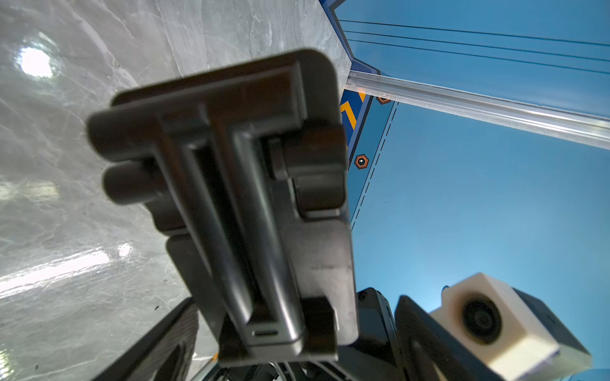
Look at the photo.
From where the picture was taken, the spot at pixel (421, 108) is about 60.6 cm away.
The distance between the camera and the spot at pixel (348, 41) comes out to 48.5 cm.
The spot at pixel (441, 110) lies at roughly 56.9 cm from the camera.
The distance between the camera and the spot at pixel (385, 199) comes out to 66.8 cm.
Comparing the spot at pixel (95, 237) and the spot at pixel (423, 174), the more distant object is the spot at pixel (423, 174).
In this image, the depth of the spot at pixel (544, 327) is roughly 10.1 cm.
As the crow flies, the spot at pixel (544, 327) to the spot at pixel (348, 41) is 53.5 cm.
